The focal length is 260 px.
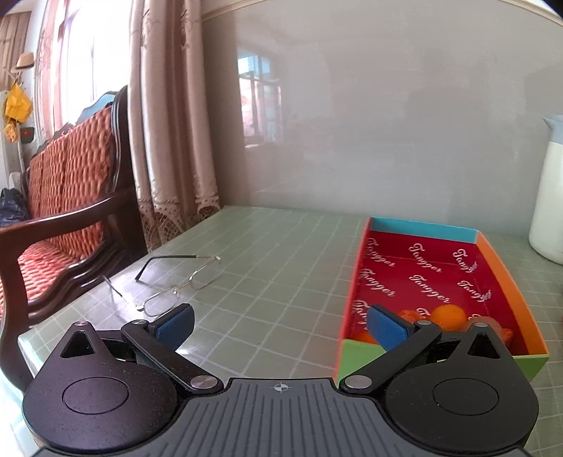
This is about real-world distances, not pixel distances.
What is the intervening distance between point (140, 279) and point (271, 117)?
1.449 feet

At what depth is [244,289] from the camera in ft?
1.025

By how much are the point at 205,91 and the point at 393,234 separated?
525 millimetres

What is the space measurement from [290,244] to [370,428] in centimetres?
37.5

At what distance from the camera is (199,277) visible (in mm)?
339

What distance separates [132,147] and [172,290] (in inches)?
17.01

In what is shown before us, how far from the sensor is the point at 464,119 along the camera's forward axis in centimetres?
38.2

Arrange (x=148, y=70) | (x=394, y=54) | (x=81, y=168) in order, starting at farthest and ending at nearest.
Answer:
(x=81, y=168) → (x=148, y=70) → (x=394, y=54)

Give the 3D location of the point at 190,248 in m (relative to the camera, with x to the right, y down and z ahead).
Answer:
(-0.153, 0.008, 0.423)

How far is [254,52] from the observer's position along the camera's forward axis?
500mm

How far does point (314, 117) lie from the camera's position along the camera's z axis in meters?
0.516

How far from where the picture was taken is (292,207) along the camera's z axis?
62.1 centimetres

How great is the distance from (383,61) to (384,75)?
0.031 meters

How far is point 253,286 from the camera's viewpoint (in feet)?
1.043

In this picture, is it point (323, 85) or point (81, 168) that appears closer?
point (323, 85)

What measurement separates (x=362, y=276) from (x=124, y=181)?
66.4cm

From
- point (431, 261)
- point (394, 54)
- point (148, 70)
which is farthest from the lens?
point (148, 70)

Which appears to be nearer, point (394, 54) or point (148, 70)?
point (394, 54)

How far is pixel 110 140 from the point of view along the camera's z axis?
0.606m

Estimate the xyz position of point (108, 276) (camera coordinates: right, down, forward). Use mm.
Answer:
(-488, 93, 624)

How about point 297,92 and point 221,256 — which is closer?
point 221,256

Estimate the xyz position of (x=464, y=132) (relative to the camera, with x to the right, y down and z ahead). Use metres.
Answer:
(0.357, -0.219, 0.392)

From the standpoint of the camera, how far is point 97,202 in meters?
0.560
